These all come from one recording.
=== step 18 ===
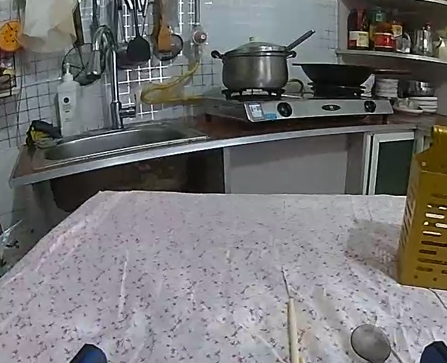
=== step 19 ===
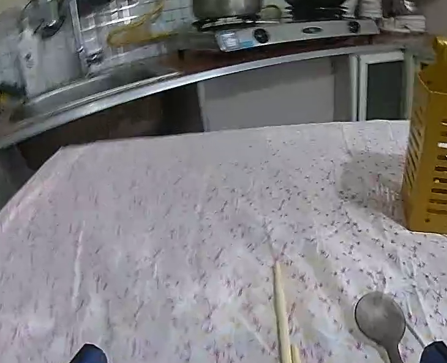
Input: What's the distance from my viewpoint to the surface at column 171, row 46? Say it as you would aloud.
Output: One hundred forty-five centimetres.
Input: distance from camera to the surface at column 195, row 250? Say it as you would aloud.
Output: Thirty-two centimetres.
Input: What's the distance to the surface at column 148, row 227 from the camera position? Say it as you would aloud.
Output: Thirty-six centimetres.
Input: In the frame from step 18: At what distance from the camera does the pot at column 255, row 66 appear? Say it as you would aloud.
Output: One hundred thirty-three centimetres.
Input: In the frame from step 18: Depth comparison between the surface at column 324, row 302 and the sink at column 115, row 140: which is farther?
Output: The sink at column 115, row 140.
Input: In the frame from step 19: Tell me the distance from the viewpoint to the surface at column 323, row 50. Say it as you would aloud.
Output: One hundred nineteen centimetres.
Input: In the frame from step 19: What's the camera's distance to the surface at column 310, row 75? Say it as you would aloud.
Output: One hundred twenty-nine centimetres.
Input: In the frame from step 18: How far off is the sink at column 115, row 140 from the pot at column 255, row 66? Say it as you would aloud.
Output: Fifty-five centimetres.
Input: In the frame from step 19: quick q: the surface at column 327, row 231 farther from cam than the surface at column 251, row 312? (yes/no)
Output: Yes.
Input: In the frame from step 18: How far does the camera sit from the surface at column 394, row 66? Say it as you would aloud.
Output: One hundred ninety-nine centimetres.
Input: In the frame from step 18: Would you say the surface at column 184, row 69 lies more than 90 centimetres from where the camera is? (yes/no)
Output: Yes.
